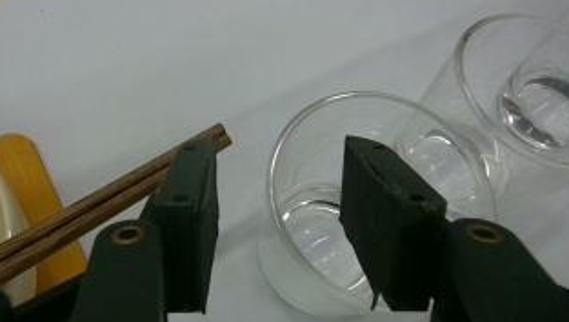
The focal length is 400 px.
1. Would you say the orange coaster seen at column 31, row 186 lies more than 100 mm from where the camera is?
Yes.
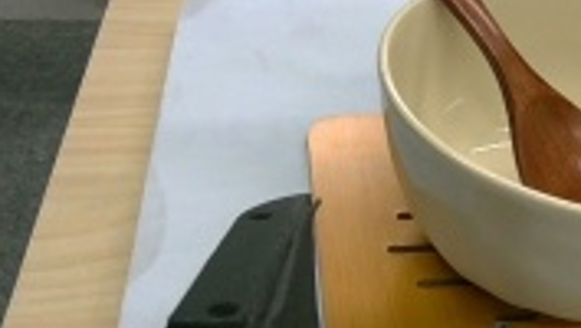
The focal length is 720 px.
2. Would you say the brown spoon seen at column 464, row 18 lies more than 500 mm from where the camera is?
No.
